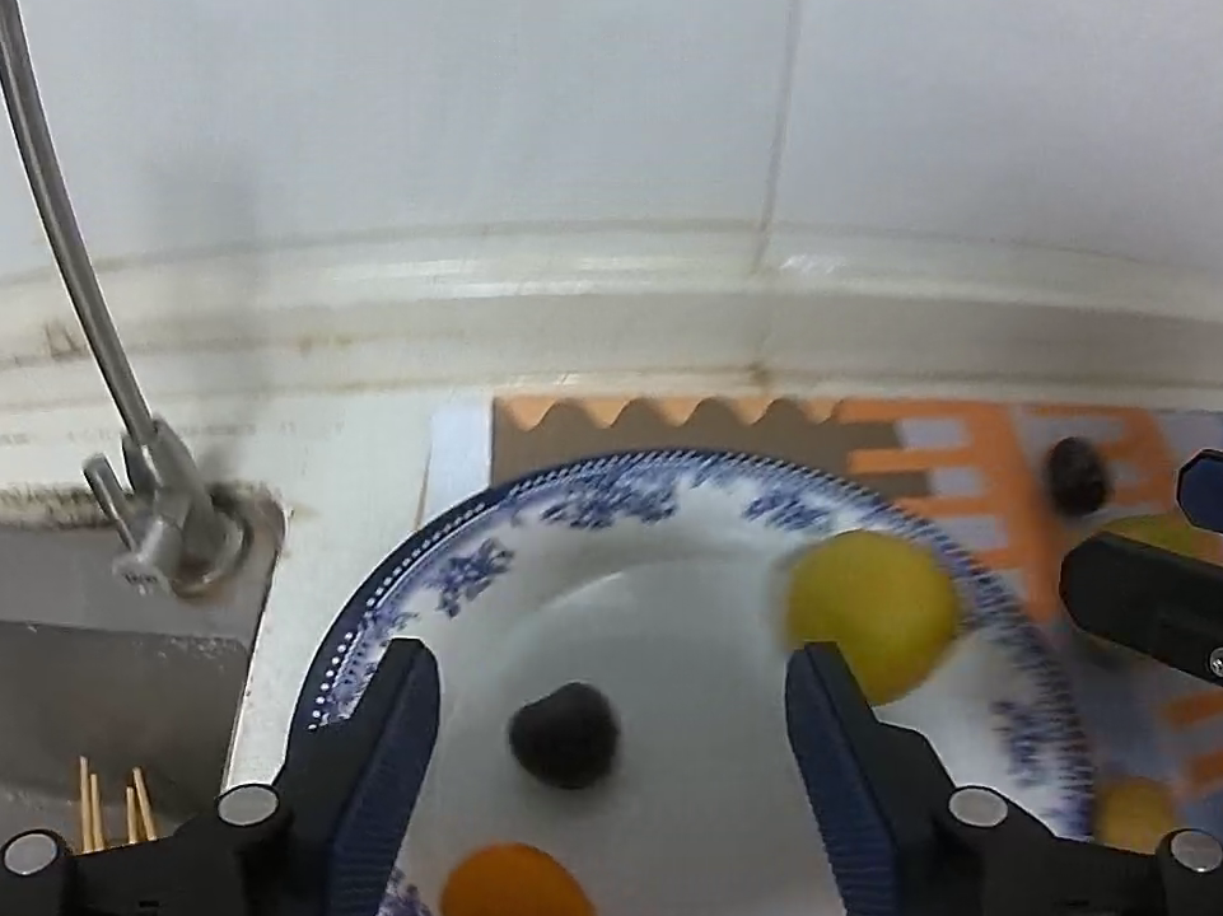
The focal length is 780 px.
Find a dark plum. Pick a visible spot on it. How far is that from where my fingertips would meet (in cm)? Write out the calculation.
Where the fingertips would meet: pixel (610, 662), depth ≈ 13.1 cm
Dark plum: pixel (566, 734), depth ≈ 18.1 cm
Ahead = object depth − fingertip depth = 18.1 − 13.1 = 5.0 cm
Right of the fingertips ≈ -1.1 cm
Down from the fingertips ≈ 3.2 cm
Distance = √(ahead² + right² + down²) = √(5.0² + (-1.1)² + 3.2²) = 6.0 cm
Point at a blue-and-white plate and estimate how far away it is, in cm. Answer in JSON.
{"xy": [494, 560], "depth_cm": 23.5}
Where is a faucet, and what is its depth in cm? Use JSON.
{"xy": [50, 206], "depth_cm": 15.9}
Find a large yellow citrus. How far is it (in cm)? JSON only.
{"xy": [867, 615], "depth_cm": 18.3}
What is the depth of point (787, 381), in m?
0.32
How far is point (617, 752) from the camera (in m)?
0.20
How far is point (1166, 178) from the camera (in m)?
0.27
